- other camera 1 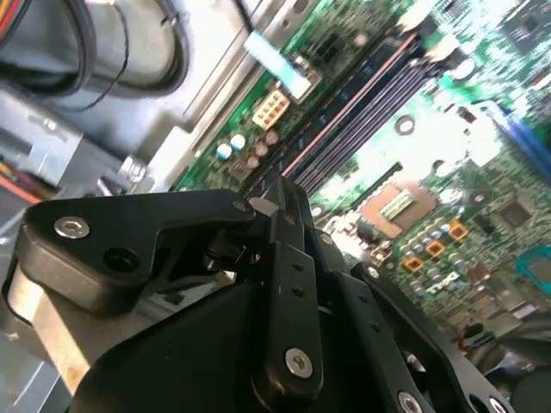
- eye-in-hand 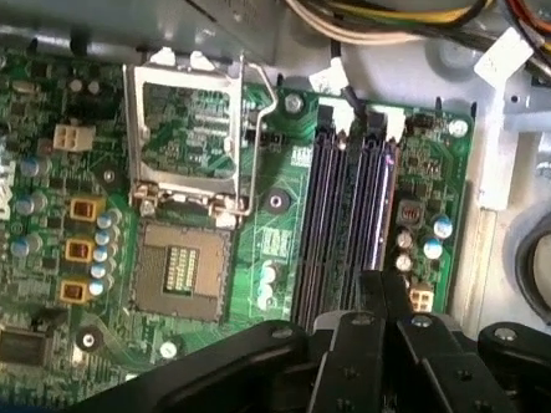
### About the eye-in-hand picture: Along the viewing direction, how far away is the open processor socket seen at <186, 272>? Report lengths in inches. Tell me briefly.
The depth of the open processor socket seen at <186, 272> is 8.6 inches.

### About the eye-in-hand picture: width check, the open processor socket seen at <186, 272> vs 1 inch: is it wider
Yes

